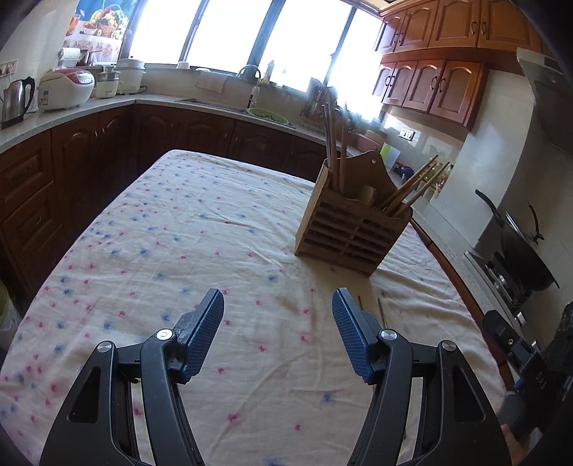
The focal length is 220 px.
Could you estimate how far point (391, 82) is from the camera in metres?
1.246

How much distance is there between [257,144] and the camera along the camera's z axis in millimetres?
1278

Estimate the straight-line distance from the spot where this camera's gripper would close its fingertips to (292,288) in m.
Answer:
0.155

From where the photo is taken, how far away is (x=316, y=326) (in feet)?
0.792

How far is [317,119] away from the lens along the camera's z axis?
151.6cm

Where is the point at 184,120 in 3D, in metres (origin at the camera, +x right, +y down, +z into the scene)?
(-0.553, -0.700, 1.140)

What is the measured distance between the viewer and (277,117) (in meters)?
1.410

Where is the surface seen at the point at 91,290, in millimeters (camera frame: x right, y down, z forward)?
(-197, 59, 169)

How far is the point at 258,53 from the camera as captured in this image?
4.741 feet

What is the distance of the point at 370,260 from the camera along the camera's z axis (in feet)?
1.105

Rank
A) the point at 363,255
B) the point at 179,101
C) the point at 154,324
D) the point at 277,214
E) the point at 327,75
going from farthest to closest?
the point at 327,75
the point at 179,101
the point at 277,214
the point at 363,255
the point at 154,324

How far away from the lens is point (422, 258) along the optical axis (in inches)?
19.31

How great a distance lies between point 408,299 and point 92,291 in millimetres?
467

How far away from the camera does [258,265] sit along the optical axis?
29.5cm

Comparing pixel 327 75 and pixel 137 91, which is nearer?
pixel 137 91

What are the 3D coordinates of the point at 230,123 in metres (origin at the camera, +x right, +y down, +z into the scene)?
(-0.268, -0.666, 1.187)

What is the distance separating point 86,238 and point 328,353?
1.104ft

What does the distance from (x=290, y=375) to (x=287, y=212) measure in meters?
0.318

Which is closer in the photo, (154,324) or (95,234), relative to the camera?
(154,324)

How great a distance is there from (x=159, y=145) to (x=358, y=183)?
1.349 meters

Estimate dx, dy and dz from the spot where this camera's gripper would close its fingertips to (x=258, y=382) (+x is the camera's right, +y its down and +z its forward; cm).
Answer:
(-1.6, 9.8, 3.7)

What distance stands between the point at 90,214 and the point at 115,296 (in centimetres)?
118.5

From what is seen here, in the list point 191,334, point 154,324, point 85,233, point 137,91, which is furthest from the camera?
point 137,91

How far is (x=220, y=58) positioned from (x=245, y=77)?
38.7 cm

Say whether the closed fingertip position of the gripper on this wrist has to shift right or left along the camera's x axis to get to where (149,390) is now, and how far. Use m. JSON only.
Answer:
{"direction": "left", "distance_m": 0.037}

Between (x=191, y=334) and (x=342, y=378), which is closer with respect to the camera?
(x=191, y=334)

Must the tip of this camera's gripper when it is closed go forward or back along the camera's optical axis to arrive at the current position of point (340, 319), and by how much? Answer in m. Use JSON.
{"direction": "back", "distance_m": 0.027}
